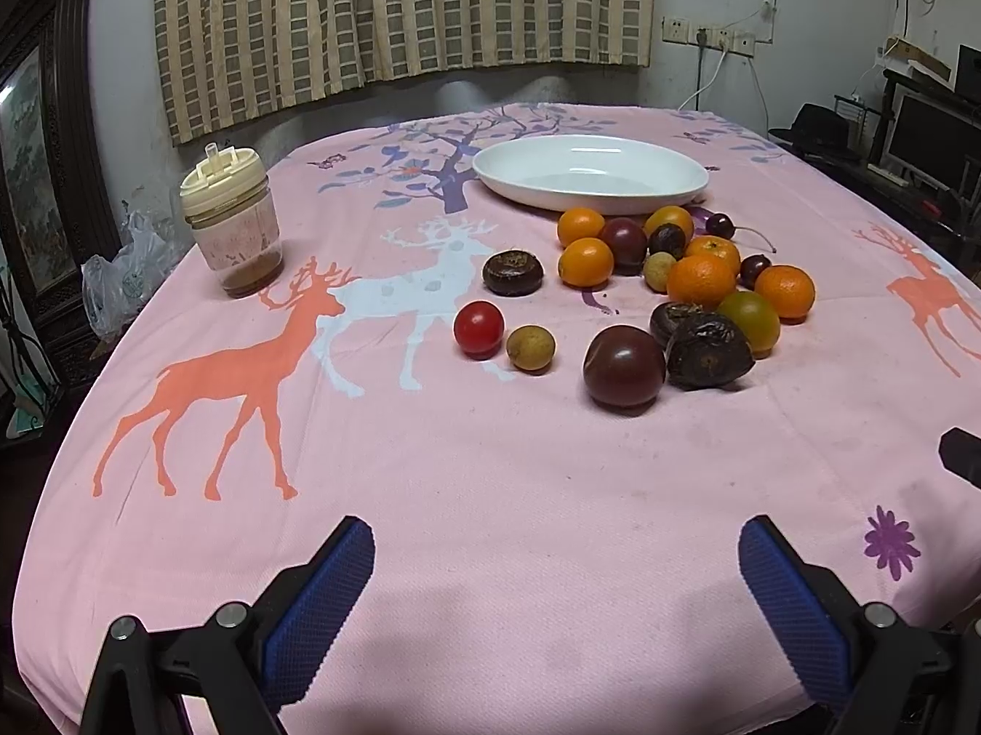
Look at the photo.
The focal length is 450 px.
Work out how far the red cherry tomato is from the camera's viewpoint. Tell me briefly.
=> 9.6 inches from the camera.
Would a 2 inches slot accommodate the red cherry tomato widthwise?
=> Yep
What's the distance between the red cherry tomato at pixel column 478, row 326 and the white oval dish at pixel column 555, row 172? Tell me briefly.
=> Around 13.1 inches, point to point.
